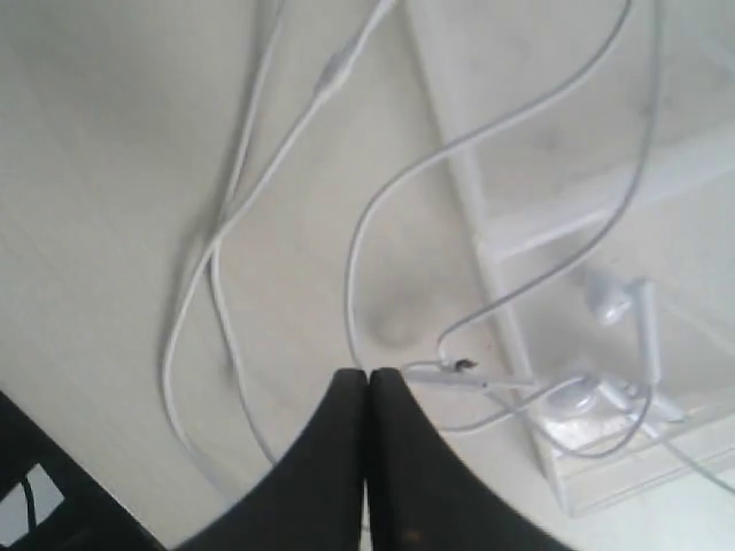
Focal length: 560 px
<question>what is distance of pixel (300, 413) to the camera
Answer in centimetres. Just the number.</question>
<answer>17.3</answer>
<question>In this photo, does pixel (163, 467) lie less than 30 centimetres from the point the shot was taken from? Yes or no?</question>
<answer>Yes.</answer>
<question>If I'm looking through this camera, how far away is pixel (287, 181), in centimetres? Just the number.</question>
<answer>14.9</answer>
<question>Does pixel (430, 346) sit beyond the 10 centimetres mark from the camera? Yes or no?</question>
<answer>Yes.</answer>
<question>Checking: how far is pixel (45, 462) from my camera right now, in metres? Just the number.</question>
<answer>0.170</answer>
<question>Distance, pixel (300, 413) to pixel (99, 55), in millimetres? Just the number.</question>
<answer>111</answer>
